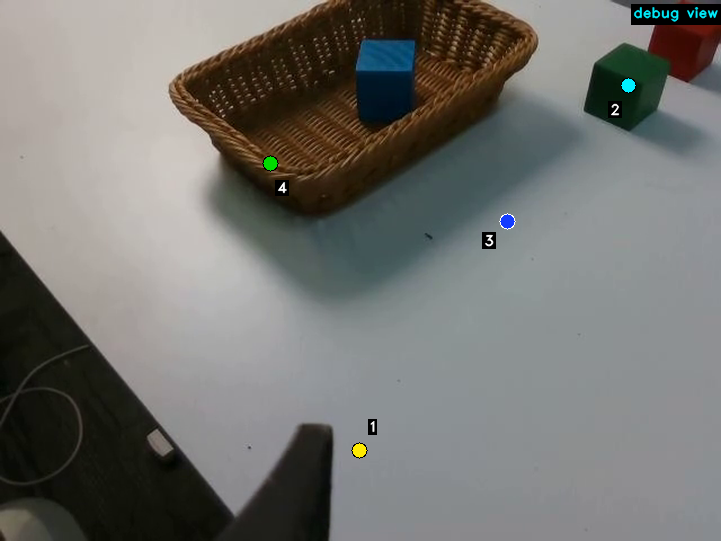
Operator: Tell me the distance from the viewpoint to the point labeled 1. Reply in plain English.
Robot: About 42.4 cm from the camera.
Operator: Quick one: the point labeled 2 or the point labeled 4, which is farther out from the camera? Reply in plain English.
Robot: The point labeled 2 is the farther one.
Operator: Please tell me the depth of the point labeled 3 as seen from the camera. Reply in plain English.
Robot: Its depth is about 55.5 cm.
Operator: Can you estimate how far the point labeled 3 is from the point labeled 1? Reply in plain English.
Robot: approx 23.5 cm
